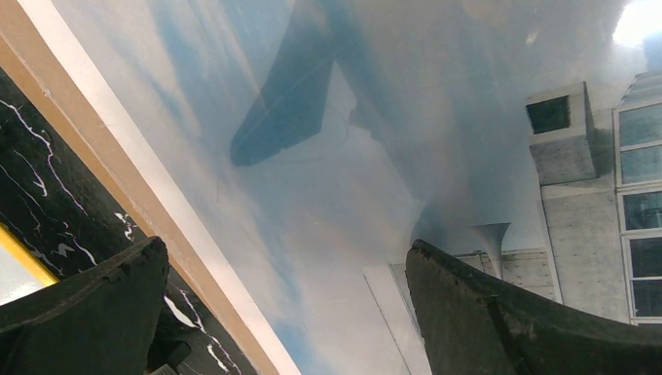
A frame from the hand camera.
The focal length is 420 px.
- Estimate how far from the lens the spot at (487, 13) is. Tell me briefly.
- I'd estimate 4.1 inches.
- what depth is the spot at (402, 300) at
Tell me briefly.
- Close to 6.7 inches.
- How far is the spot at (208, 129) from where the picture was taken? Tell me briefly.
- The depth is 5.8 inches.
